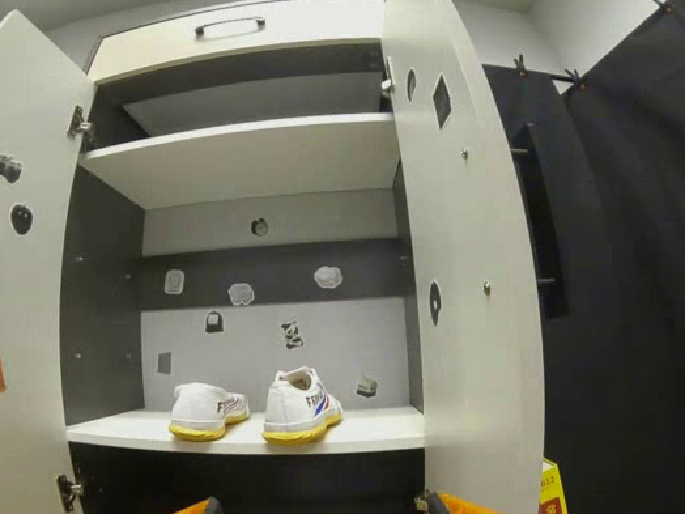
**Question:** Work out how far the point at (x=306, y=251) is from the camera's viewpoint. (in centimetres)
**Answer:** ~78.8 cm

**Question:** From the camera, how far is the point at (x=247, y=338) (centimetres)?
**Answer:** ~74.6 cm

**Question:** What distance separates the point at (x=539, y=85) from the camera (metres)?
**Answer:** ~1.114 m

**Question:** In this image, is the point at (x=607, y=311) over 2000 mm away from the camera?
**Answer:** no

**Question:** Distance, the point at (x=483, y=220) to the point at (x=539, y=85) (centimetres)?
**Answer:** ~118.6 cm

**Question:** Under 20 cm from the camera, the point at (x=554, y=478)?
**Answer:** no

